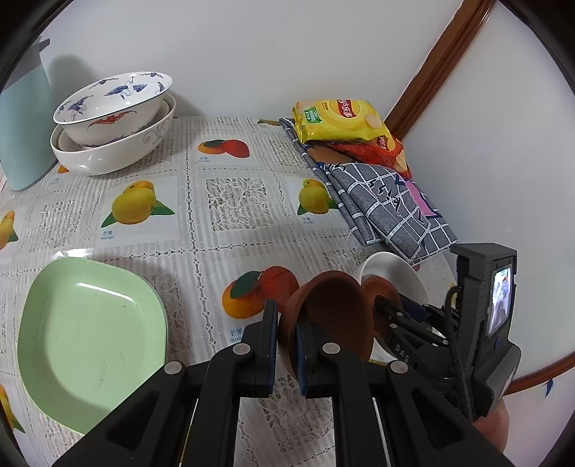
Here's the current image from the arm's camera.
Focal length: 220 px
* **camera distance the surface at x=377, y=162 minus the surface at x=296, y=392 (cm):** 22.9
* **closer: the surface at x=221, y=240 or the surface at x=463, y=282:** surface at x=463, y=282
* **the surface at x=279, y=204 observed depth (cm):** 29.0
* **depth reading for the surface at x=258, y=69 (cm):** 31.5
* **depth reading for the surface at x=318, y=372 (cm):** 6.9
* **the surface at x=463, y=282 to the surface at x=279, y=204 dist (cm):** 23.4
* **spatial distance the surface at x=221, y=240 to the surface at x=318, y=372 (cm):** 18.9
